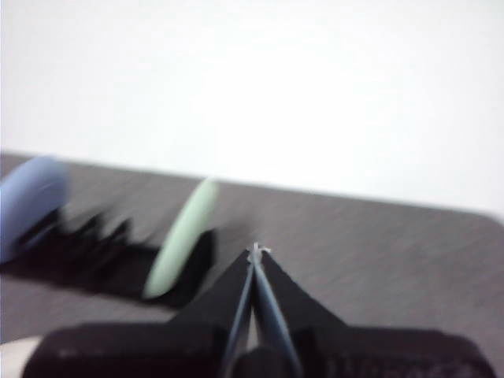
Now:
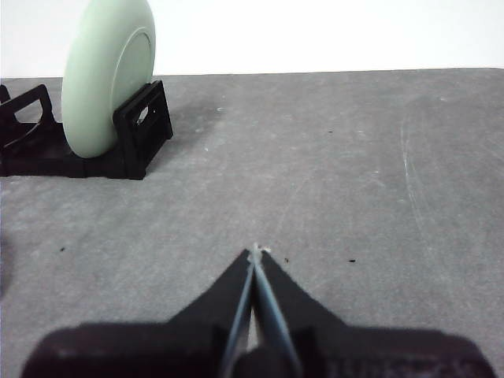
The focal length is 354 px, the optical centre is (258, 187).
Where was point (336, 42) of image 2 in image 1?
[354, 175]
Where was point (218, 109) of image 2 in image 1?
[253, 232]
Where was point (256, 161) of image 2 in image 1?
hidden
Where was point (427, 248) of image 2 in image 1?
out of view
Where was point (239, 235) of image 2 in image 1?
out of view
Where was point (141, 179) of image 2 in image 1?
hidden
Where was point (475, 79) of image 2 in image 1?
[465, 226]
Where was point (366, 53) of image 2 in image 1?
[378, 186]
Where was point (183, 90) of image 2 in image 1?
[225, 202]
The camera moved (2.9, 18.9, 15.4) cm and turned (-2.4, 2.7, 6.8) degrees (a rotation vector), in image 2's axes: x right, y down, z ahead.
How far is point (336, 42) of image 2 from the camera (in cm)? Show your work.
In image 1: (354, 175)
Lens distortion: small
Corrected for the turn = (354, 175) rotated by (2.4, -2.7, -6.8) degrees = (334, 150)
Shift in y = 150 - 42 = 108 px
Pixels from centre = 150 - 187 = -37 px
Depth = (focal length * move down - pixels from centre * move ahead) / shift = (354 * 18.9 - (-37) * 15.4) / 108 = (6690.6 - (-569.8)) / 108 = 7260.4 / 108 = 67.2 cm
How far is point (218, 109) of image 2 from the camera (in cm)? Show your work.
In image 1: (253, 232)
Lens distortion: small
Corrected for the turn = (253, 232) rotated by (2.4, -2.7, -6.8) degrees = (241, 218)
Shift in y = 218 - 109 = 109 px
Pixels from centre = 218 - 187 = 31 px
Depth = (focal length * move down - pixels from centre * move ahead) / shift = (354 * 18.9 - 31 * 15.4) / 109 = (6690.6 - 477.4) / 109 = 6213.2 / 109 = 57.0 cm
